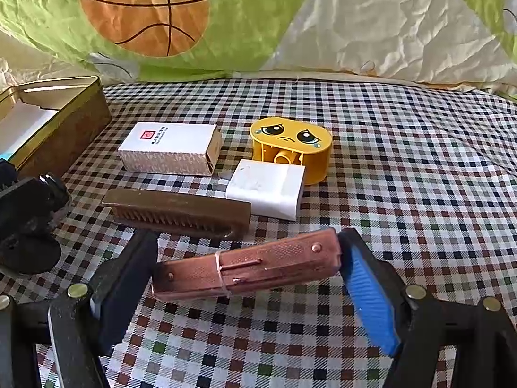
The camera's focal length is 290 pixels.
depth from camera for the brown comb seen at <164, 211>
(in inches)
6.8 inches

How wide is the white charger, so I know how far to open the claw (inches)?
1.9 inches

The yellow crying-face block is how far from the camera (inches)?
8.3 inches

